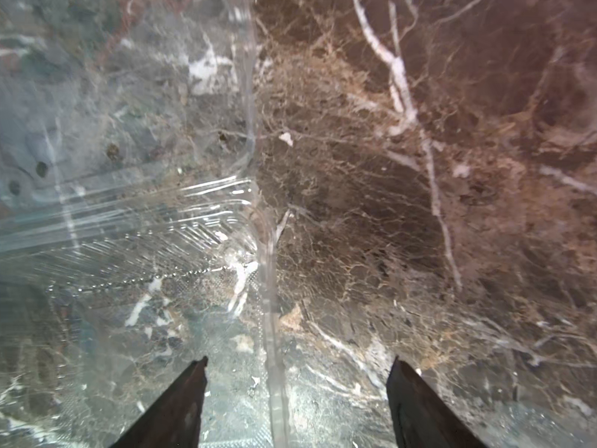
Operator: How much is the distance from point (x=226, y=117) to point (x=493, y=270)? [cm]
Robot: 17.8 cm
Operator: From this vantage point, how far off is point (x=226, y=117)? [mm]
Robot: 157 mm
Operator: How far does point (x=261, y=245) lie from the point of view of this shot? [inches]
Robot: 6.1 in
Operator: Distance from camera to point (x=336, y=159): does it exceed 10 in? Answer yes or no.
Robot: no
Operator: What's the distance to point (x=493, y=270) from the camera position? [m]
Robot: 0.143 m
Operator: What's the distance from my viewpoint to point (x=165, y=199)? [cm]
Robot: 16.1 cm
